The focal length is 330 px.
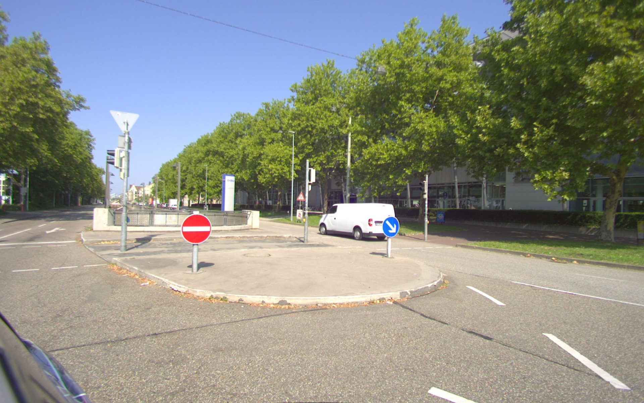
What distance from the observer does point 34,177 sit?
56.1 meters

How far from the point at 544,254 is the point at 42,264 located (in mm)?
16475

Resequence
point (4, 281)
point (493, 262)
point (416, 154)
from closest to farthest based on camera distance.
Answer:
point (4, 281), point (493, 262), point (416, 154)

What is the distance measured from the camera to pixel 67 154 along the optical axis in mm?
57681

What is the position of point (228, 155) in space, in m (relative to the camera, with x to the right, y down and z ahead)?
(-14.90, -7.23, 56.08)

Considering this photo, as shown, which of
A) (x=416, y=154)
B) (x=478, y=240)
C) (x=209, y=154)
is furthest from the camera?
(x=209, y=154)

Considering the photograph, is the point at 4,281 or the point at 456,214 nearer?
the point at 4,281

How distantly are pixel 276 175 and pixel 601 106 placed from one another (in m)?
26.7

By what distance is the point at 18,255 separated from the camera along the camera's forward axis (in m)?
10.3

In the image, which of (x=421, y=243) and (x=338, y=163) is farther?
(x=338, y=163)

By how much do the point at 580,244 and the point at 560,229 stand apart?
34.1ft

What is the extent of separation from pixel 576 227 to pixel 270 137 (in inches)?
1322

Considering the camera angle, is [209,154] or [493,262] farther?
[209,154]

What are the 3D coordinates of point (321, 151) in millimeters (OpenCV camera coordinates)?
(435, -5187, 36406)

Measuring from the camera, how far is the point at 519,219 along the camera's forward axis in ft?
91.6

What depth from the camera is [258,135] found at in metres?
48.8

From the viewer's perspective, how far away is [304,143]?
35.7 m

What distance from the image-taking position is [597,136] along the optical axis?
44.3ft

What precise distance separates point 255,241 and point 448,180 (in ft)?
133

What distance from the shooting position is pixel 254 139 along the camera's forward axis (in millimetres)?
45518

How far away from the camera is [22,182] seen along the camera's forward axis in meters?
48.4

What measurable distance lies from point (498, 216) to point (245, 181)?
39.0 meters

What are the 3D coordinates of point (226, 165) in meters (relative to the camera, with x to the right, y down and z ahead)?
(-15.59, -5.82, 57.45)
